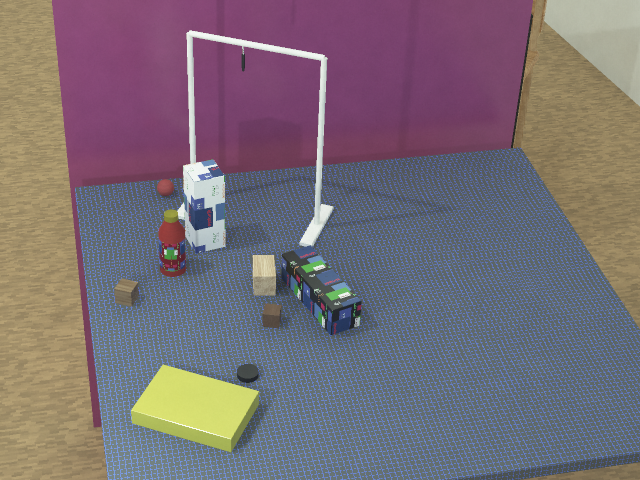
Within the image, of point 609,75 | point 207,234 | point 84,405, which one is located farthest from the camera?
point 609,75

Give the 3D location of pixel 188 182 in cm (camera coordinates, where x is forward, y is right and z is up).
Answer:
(265.1, -28.2, 12.3)

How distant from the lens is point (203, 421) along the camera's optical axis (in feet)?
7.409

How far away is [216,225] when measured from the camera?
8.868 ft

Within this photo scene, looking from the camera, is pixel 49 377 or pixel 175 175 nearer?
pixel 175 175

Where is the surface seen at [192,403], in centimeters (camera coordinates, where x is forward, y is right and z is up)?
(229.5, -23.7, -30.3)

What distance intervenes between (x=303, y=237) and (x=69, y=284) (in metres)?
1.472

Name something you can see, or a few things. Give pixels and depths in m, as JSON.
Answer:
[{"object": "cap", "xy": [247, 373], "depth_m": 2.400}]

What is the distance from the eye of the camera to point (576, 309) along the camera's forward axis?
8.584 ft

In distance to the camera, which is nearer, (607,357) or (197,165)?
(607,357)

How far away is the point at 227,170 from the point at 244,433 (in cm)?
96.2

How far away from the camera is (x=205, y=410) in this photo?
2.282 metres

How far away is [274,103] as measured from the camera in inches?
118.09

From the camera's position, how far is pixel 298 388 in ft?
7.837

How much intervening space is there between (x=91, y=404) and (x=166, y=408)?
49.16 inches

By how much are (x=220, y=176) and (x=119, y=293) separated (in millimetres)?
327

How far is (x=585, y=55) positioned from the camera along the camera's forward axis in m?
5.416

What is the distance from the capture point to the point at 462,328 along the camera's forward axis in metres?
2.552
